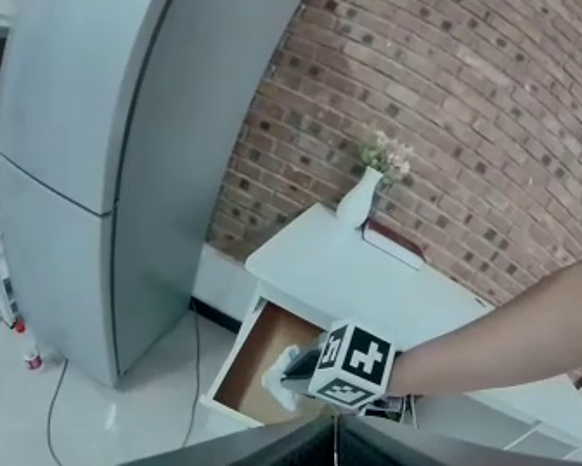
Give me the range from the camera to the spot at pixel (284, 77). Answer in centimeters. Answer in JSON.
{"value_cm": 100.3}
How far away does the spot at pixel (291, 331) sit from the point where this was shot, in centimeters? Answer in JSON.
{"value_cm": 68.3}
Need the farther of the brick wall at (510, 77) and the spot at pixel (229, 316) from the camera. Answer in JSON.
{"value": "spot at pixel (229, 316)"}
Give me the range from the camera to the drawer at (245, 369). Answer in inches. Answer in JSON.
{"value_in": 22.5}
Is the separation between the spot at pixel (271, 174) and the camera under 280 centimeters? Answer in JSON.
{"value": true}
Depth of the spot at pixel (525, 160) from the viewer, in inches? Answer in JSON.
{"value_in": 31.8}
